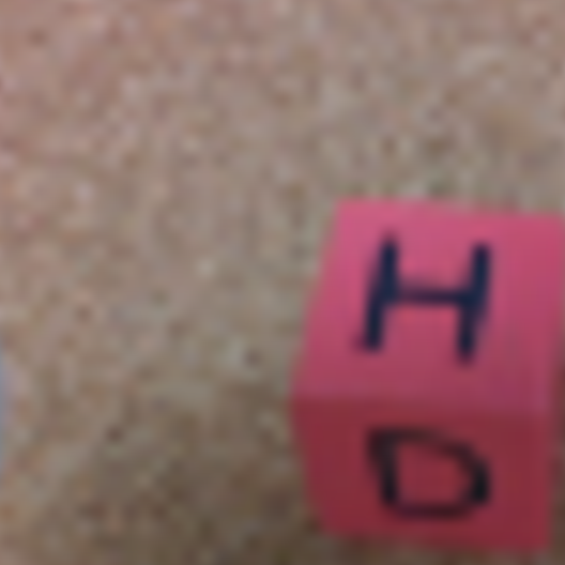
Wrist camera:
### From the pink block seen at (511,374), how far is the spot at pixel (190,129)?
As the crow flies, the pink block seen at (511,374) to the spot at pixel (190,129) is 11.5 centimeters.

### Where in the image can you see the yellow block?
The camera can't see the yellow block from here.

### Estimate depth: the spot at pixel (511,145).
The spot at pixel (511,145) has a depth from the camera of 28.6 centimeters.

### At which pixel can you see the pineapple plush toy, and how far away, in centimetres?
The camera can't see the pineapple plush toy from here.

### Let me know the depth of the spot at pixel (83,343).
The spot at pixel (83,343) is at a depth of 27.0 centimeters.

